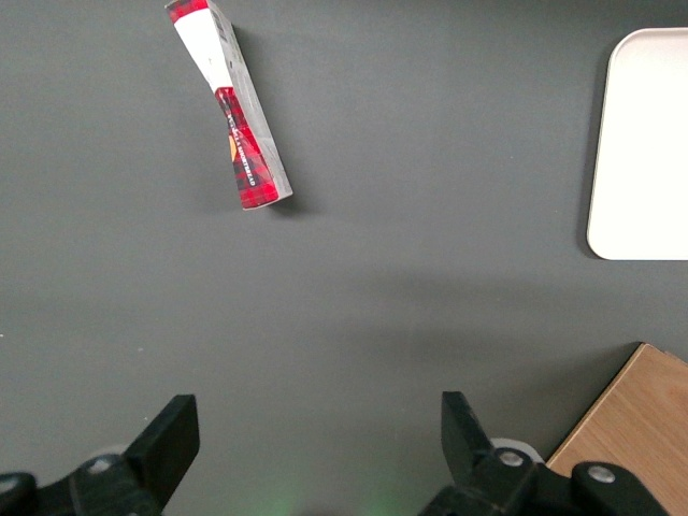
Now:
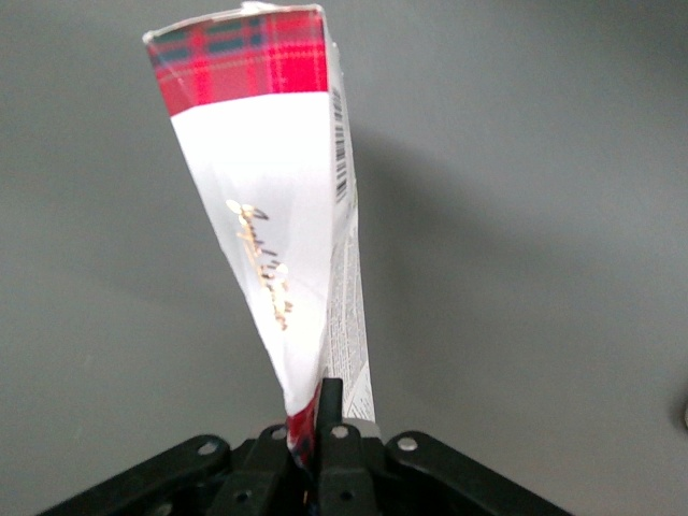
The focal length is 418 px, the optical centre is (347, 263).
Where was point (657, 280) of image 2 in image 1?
[513, 146]
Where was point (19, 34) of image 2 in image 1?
[53, 125]
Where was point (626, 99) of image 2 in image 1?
[432, 36]
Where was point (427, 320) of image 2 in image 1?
[369, 232]
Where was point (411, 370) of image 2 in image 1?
[373, 276]
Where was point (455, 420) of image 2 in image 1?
[422, 309]
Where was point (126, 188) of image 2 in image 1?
[137, 204]
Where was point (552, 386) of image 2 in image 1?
[480, 254]
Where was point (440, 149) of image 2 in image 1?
[330, 107]
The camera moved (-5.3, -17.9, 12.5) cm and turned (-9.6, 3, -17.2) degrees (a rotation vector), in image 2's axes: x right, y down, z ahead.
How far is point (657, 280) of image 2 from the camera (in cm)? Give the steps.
In image 1: (513, 146)
Lens distortion: small
Corrected for the turn = (513, 146) rotated by (9.6, -3, 17.2) degrees = (535, 125)
Shift in y = 125 - 280 = -155 px
Pixels from centre = 125 - 263 = -138 px
Depth = (focal length * move down - pixels from centre * move ahead) / shift = (418 * (-17.9) - (-138) * 12.5) / (-155) = (-7482.2 - (-1725)) / (-155) = -5757.2 / (-155) = 37.1 cm
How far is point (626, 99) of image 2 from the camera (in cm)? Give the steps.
In image 1: (432, 36)
Lens distortion: small
Corrected for the turn = (432, 36) rotated by (9.6, -3, 17.2) degrees = (498, -22)
Shift in x = 498 - 626 = -128 px
Pixels from centre = 498 - 347 = 151 px
Depth = (focal length * move right - pixels from centre * move ahead) / shift = (418 * (-5.3) - 151 * 12.5) / (-128) = (-2215.4 - 1887.5) / (-128) = -4102.9 / (-128) = 32.1 cm
